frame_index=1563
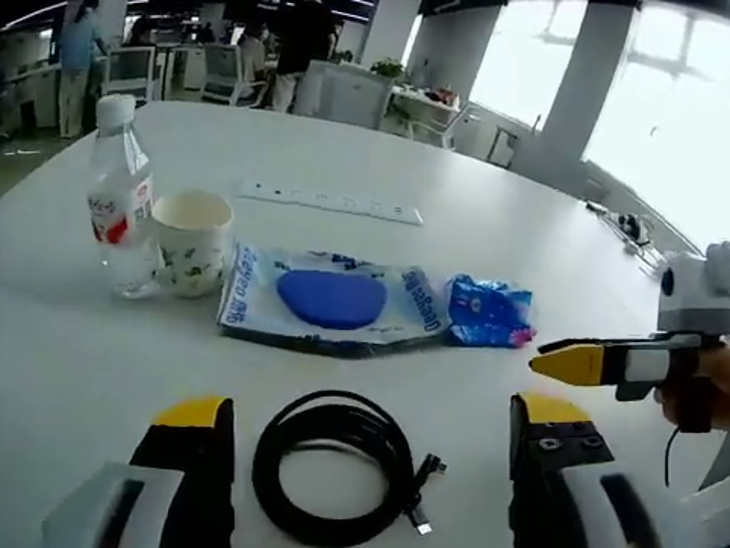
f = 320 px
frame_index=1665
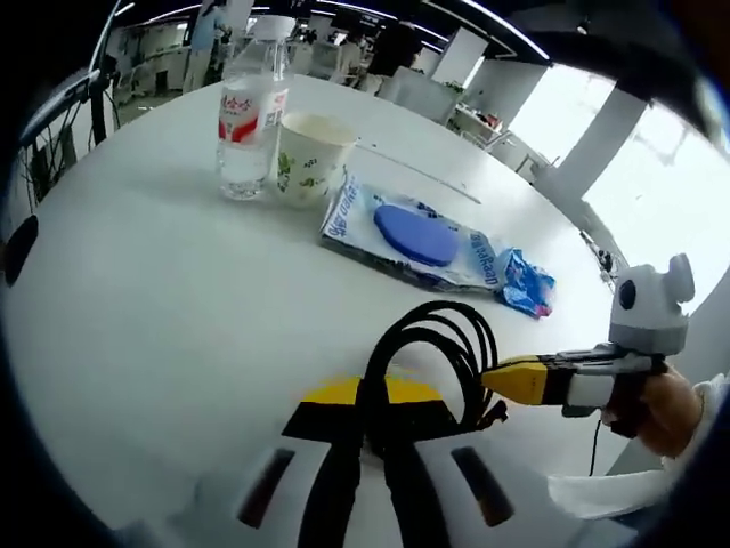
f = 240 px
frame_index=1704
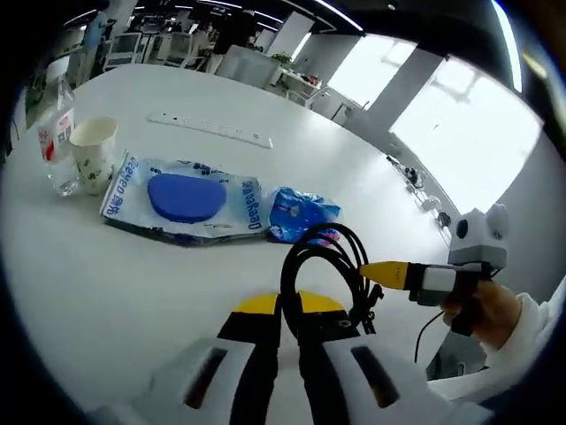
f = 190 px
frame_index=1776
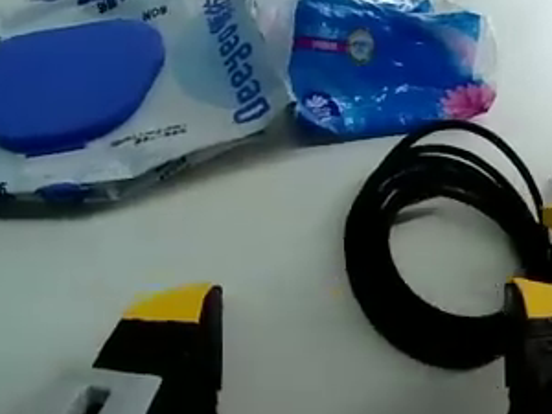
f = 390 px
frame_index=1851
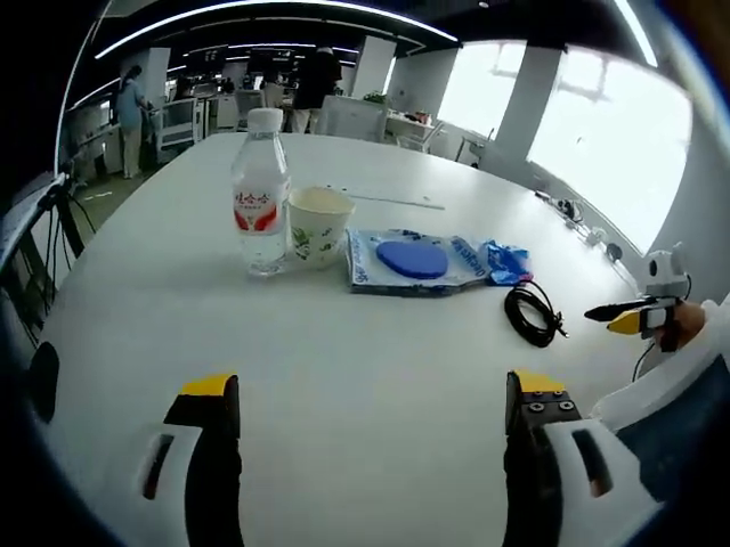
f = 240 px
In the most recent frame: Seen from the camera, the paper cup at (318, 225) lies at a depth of 24.0 centimeters.
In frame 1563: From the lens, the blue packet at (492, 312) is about 35.7 centimeters away.
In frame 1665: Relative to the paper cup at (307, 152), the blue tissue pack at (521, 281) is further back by 12.1 centimeters.
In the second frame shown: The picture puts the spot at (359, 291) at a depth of 20.2 centimeters.
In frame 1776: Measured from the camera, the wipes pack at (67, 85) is 15.8 centimeters away.
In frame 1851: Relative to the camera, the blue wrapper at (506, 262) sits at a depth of 38.9 centimeters.
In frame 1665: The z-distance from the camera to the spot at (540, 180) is 230.2 centimeters.
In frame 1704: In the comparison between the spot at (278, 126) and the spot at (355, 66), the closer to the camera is the spot at (278, 126).
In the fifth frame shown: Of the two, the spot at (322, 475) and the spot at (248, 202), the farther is the spot at (248, 202).
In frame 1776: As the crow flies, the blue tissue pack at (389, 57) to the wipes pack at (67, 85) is 17.1 centimeters.
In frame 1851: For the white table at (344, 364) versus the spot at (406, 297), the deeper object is the spot at (406, 297).
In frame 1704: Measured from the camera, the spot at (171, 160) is 23.3 centimeters away.
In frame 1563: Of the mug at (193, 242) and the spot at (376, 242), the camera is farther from the spot at (376, 242).
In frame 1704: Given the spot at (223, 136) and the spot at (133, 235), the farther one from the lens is the spot at (223, 136).
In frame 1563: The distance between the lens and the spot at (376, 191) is 56.9 centimeters.
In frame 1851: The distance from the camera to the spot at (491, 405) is 19.6 centimeters.
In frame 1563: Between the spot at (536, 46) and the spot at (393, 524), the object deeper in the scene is the spot at (536, 46).
